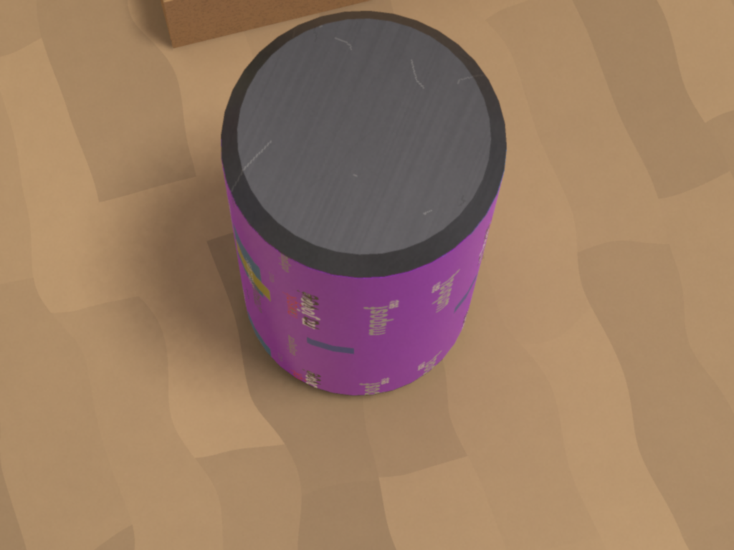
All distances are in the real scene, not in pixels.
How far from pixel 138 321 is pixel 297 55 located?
0.441 feet

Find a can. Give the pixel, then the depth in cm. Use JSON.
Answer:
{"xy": [361, 196], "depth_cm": 40.1}

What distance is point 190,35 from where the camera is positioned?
1.765 feet

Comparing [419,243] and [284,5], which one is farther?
[284,5]

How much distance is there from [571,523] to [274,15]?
0.177 m

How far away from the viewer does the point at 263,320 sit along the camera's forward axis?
478 millimetres

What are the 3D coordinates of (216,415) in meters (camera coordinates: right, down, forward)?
(-0.043, 0.040, 0.510)

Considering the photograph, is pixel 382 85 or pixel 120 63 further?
pixel 120 63

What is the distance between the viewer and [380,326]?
440 millimetres

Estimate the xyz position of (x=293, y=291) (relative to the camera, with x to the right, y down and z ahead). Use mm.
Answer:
(-18, 4, 425)

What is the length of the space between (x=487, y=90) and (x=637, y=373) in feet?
0.447

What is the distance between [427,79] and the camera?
0.410 m

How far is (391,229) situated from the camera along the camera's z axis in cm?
39.9

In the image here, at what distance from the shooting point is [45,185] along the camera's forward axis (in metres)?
0.530

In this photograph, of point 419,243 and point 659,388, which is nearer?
point 419,243

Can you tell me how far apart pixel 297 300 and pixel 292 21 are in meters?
0.144

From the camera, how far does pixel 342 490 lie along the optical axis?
50.4cm

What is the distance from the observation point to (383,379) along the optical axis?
494 mm
